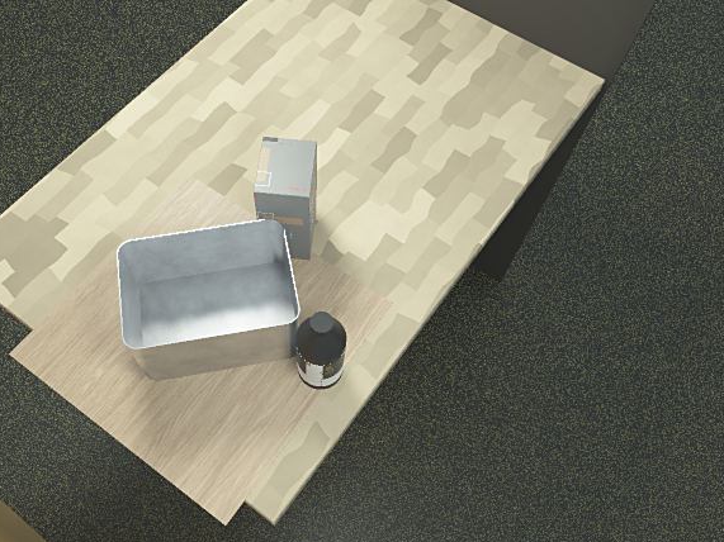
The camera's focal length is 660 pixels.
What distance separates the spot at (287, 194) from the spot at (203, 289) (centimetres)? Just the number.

23.2

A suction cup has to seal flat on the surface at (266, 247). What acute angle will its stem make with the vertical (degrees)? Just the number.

90

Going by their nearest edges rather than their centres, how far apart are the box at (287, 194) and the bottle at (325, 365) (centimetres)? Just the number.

15.3

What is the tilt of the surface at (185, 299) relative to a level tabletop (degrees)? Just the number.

0

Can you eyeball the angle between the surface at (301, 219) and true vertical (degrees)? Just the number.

0

